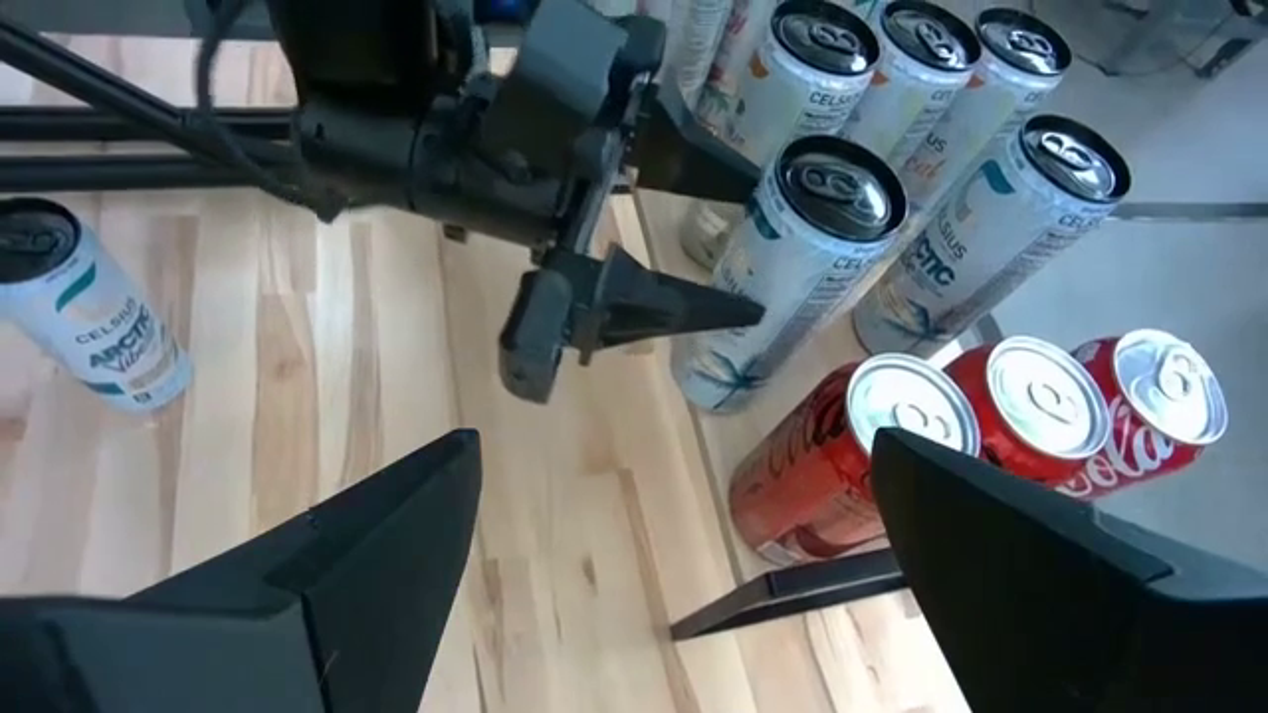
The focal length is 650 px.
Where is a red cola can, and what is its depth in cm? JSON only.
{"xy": [1033, 393], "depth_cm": 25.8}
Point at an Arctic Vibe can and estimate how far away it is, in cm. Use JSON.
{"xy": [825, 210], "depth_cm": 24.2}
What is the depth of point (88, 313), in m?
0.35
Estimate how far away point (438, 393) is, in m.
0.49
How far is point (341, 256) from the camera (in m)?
0.53
